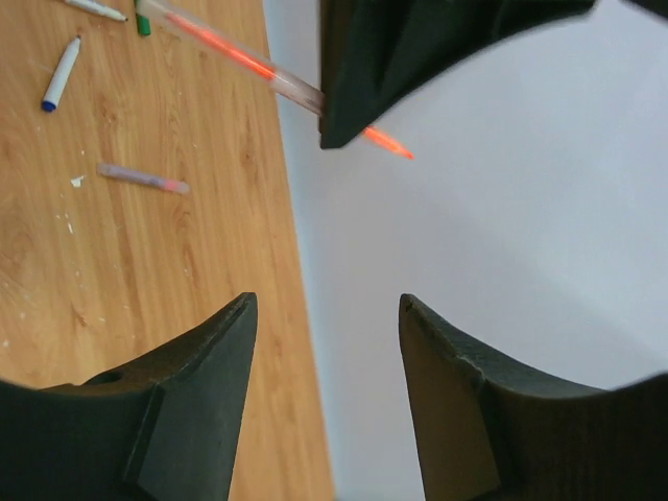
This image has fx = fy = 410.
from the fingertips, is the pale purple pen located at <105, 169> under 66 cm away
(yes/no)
Yes.
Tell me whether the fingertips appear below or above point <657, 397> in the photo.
Above.
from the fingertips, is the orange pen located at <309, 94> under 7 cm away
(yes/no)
No.
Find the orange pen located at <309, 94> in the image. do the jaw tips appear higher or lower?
Lower.
